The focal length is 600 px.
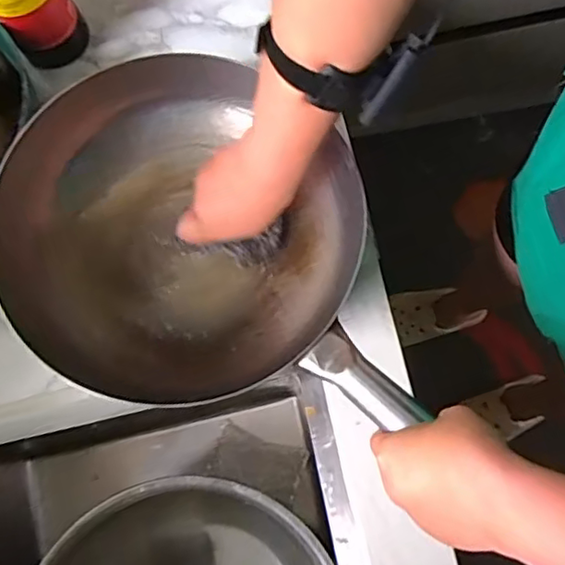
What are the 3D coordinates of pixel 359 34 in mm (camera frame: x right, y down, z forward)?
(50, -161, 371)

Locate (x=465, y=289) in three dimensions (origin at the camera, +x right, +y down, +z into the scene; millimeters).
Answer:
(398, 12, 1258)

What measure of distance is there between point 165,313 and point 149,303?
0.068 ft

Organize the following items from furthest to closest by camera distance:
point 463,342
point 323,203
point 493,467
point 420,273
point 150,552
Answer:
point 463,342
point 420,273
point 150,552
point 323,203
point 493,467

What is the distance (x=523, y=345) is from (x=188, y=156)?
1.12 m

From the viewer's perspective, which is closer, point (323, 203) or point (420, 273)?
point (323, 203)

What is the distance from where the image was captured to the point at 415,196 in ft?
4.70

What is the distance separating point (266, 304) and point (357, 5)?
0.30 metres

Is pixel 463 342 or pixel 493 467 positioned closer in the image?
pixel 493 467

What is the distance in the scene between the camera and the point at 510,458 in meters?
0.36

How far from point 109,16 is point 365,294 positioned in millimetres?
434

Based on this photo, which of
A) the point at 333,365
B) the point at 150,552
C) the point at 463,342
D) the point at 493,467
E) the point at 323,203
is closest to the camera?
the point at 493,467

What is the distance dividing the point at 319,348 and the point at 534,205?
0.20m

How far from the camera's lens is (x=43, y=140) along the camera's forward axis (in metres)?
0.55

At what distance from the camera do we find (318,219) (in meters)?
0.59

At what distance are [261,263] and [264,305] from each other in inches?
1.63

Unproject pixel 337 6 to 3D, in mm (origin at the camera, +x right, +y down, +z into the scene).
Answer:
(35, -172, 357)

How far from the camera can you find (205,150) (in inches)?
24.41

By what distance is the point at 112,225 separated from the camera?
0.61 m

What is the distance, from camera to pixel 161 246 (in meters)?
0.62

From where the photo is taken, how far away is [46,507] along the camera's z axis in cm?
75.7

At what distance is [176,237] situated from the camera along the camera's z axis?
0.60 m

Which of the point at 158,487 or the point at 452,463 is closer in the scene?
the point at 452,463
